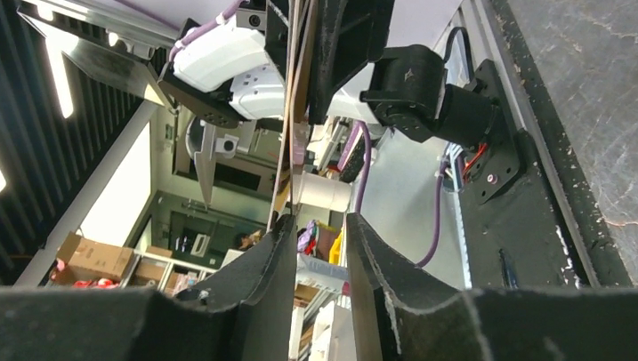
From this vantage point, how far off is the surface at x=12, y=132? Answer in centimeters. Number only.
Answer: 306.7
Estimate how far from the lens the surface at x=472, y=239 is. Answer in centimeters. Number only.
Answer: 41.0
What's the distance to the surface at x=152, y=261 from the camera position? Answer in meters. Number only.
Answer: 3.593
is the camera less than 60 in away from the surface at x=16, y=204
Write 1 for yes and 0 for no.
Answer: 0
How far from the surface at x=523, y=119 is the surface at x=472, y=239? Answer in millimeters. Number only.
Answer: 136
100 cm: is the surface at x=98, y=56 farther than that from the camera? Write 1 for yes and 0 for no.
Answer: 0
